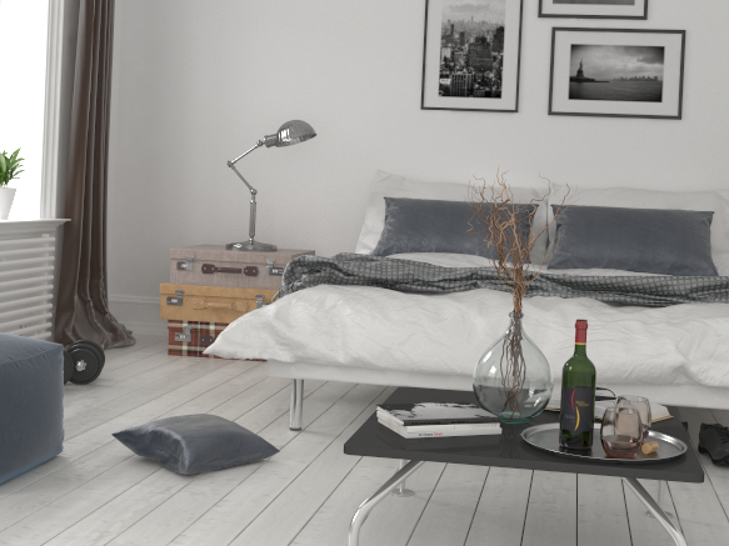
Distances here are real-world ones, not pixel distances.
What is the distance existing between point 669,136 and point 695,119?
168 mm

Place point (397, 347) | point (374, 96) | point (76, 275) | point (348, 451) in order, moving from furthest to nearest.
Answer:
1. point (374, 96)
2. point (76, 275)
3. point (397, 347)
4. point (348, 451)

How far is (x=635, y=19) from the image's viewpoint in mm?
5917

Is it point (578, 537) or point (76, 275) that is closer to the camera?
point (578, 537)

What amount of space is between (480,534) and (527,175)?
3.40 meters

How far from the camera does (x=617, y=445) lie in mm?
2533

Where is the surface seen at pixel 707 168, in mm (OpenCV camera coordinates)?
(1857, -568, 5912)

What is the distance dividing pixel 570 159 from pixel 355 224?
49.7 inches

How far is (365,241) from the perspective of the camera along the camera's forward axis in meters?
5.83

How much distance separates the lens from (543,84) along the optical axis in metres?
6.05

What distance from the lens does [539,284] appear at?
426 centimetres

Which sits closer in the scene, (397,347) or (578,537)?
(578,537)

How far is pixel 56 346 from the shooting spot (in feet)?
11.8

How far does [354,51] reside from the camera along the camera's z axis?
6.24m

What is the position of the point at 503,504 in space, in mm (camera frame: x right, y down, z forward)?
(408, 677, 3285)

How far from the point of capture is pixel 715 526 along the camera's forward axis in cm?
313

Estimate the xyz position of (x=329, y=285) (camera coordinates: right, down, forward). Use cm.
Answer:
(-13, 5, 427)

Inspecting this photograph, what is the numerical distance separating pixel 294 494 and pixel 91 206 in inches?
122

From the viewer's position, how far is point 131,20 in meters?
6.48

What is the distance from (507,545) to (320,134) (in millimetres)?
3768

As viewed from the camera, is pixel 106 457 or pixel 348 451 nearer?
pixel 348 451

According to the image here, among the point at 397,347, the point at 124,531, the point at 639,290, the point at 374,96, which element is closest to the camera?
the point at 124,531

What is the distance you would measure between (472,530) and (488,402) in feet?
1.30
